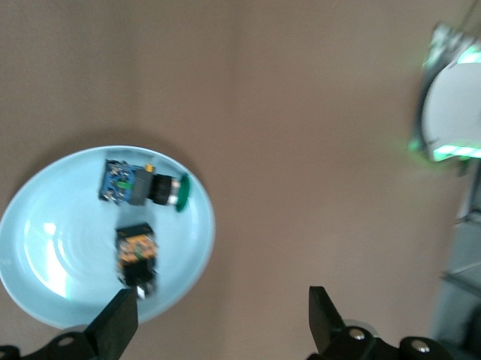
1. How far would my fingertips travel in a straight line to get to the light blue plate located at (57, 229)?
About 18.6 cm.
